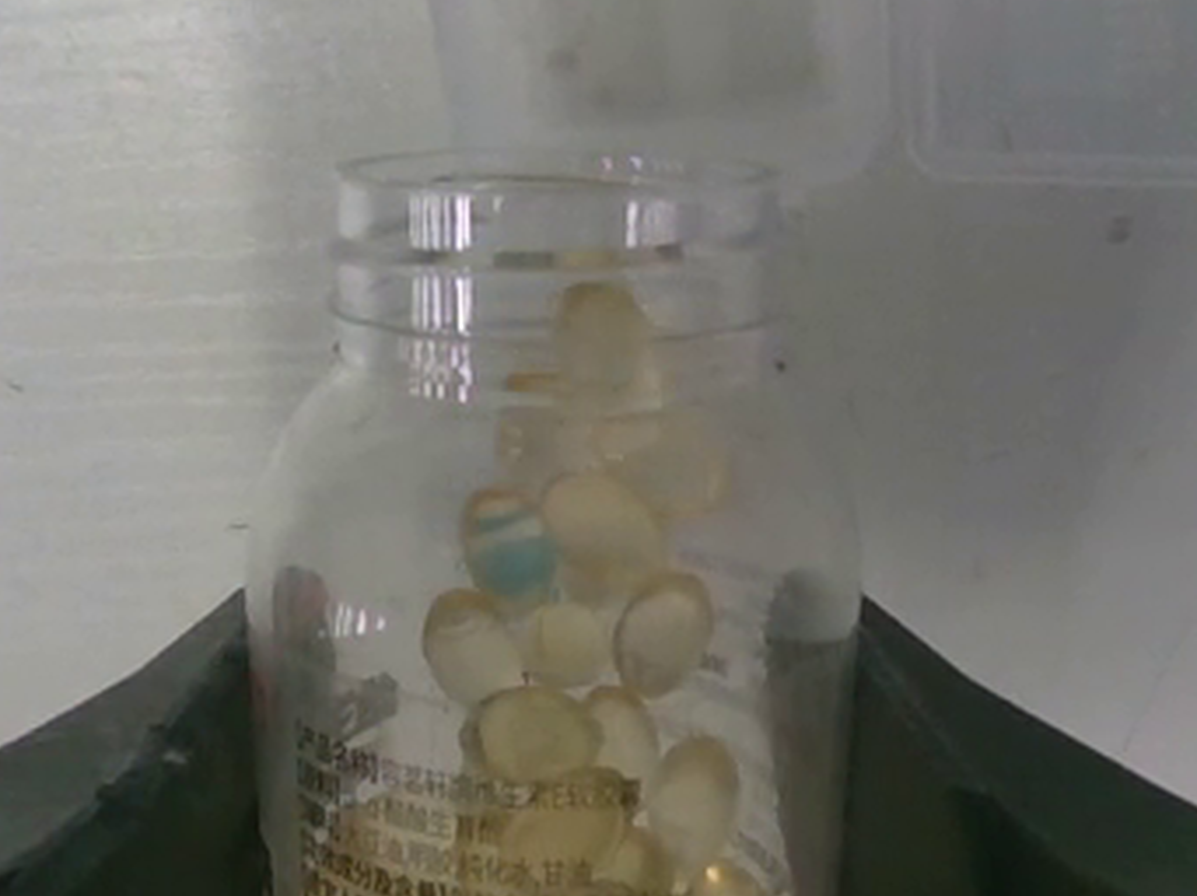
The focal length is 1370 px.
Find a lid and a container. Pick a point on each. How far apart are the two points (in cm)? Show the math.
Lid: pixel (1181, 8), depth ≈ 13.6 cm
Container: pixel (551, 593), depth ≈ 9.9 cm
Offset across the image ≈ 8.3 cm
Depth offset = 13.6 - 9.9 = 3.7 cm
Total distance = √(offset across the image² + depth offset²) = √(8.3² + 3.7²) = 9.1 cm
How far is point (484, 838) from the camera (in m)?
0.100
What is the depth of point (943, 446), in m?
0.163
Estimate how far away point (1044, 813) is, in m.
0.080
